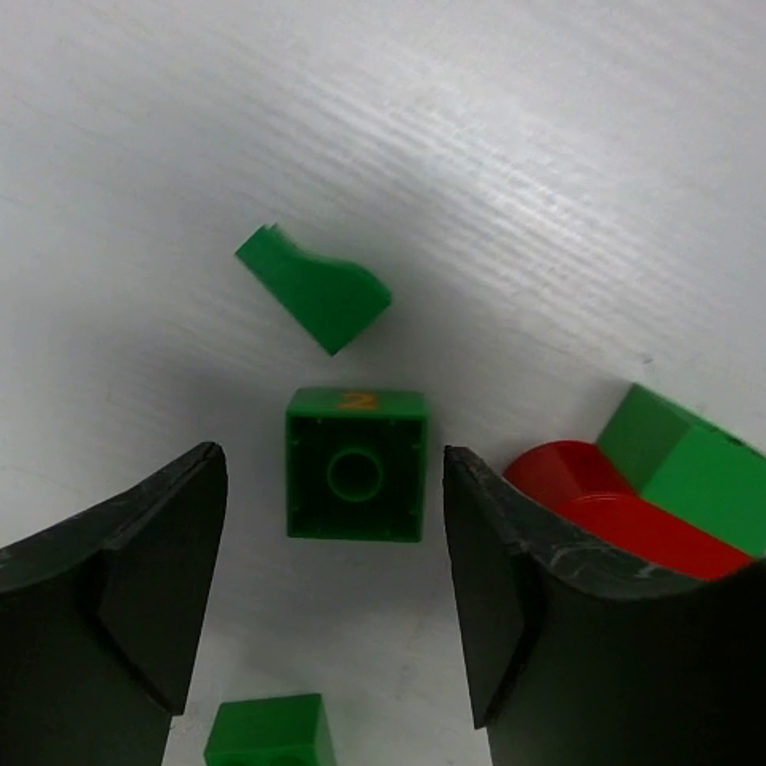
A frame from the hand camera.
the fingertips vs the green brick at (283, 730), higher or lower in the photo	higher
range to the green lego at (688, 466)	0.130 m
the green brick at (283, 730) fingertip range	0.085 m
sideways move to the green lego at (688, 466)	0.075 m right
